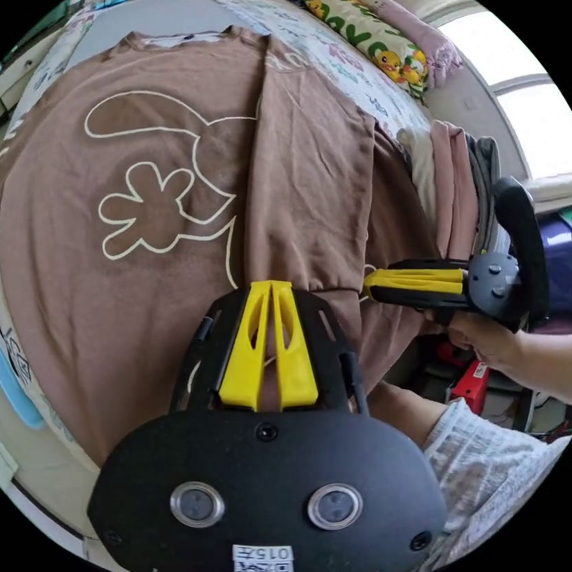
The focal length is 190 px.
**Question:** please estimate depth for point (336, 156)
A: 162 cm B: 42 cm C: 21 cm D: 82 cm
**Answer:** C

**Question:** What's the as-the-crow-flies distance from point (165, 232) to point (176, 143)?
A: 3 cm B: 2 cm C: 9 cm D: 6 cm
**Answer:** C

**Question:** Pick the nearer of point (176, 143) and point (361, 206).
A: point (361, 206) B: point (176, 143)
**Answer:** B

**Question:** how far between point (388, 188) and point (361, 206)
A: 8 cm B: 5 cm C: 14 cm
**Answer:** A

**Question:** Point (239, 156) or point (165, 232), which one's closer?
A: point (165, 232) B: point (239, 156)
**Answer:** A

